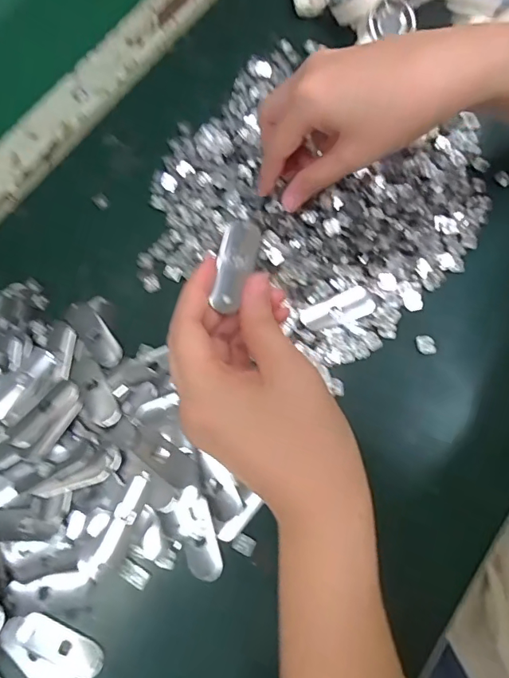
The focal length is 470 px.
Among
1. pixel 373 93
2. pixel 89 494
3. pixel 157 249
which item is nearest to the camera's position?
pixel 373 93

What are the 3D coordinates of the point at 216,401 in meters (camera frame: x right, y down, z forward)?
(-0.017, 0.026, 0.201)

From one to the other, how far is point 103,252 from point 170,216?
56 mm

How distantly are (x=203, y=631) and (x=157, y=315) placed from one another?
196mm

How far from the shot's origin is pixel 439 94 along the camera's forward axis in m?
0.24

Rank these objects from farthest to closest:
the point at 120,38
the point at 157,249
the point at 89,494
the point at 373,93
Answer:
the point at 120,38 > the point at 157,249 > the point at 89,494 > the point at 373,93

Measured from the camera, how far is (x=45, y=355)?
314 millimetres

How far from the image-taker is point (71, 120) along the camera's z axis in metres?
0.36

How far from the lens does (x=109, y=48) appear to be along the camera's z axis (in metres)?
0.38

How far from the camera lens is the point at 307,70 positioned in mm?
252

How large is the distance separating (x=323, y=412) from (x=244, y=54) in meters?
0.32

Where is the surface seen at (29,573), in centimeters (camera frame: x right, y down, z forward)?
(-13.6, 14.0, 28.5)

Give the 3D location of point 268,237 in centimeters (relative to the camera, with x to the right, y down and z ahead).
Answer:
(0.9, -7.4, 34.0)

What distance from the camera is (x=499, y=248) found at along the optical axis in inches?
13.63

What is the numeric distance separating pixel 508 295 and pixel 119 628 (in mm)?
329

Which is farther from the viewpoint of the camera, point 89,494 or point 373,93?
point 89,494

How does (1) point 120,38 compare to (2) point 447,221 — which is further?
(1) point 120,38

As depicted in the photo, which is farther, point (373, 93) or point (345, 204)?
point (345, 204)

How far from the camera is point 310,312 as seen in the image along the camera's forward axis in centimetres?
33.1

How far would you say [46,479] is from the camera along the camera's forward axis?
0.929ft

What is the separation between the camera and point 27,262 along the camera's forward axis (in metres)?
0.34

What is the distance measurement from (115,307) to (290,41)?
26.6 centimetres

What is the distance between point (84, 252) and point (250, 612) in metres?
0.26
